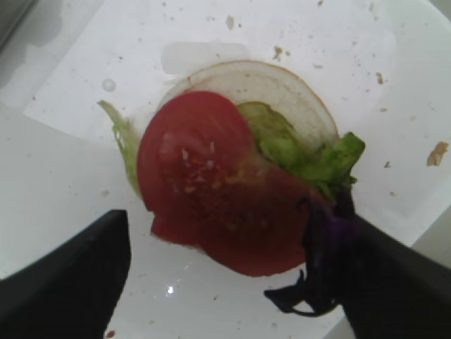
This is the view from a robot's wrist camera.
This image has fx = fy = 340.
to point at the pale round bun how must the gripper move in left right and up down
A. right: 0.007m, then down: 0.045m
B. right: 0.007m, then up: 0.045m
B. right: 0.007m, then up: 0.045m
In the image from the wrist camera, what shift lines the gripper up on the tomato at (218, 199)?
Left: 0.004m, then up: 0.002m
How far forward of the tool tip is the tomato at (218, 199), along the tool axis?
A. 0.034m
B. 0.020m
B. 0.020m
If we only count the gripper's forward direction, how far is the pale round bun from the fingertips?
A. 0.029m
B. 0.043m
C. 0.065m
B. 0.043m
